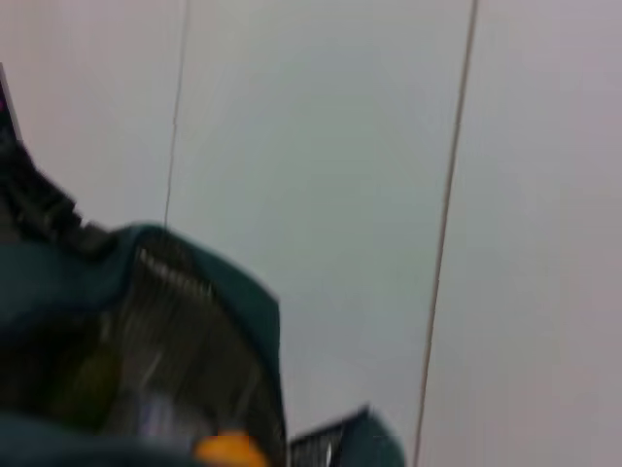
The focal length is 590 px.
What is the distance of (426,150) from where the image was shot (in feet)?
1.483

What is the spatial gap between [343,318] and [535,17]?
277 mm

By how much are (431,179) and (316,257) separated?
0.479ft

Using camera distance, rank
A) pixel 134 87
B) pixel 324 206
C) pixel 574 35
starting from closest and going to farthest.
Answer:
pixel 574 35
pixel 324 206
pixel 134 87

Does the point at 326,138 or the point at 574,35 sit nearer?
the point at 574,35

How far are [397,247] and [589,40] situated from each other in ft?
0.642

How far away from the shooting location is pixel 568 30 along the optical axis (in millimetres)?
374

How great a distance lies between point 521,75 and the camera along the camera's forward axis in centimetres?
39.3

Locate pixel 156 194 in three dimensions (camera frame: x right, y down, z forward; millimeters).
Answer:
(-203, -52, 744)

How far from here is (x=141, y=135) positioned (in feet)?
2.542

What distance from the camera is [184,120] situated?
71.0 cm

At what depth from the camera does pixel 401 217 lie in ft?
1.530

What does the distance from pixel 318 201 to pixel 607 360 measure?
280 mm

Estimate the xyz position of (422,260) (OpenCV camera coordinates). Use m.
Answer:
(0.079, 0.019, 0.445)

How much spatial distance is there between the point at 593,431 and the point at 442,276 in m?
0.136

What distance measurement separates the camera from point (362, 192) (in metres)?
0.503

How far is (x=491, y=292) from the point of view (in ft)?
1.300

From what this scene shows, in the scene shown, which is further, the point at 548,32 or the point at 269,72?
the point at 269,72

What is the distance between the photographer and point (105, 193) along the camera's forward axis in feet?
2.725

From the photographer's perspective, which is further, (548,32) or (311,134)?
(311,134)

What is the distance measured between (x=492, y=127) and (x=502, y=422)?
7.73 inches

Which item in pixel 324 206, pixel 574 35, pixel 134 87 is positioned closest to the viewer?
pixel 574 35

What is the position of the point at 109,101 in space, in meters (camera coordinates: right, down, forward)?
(-0.294, -0.188, 0.836)
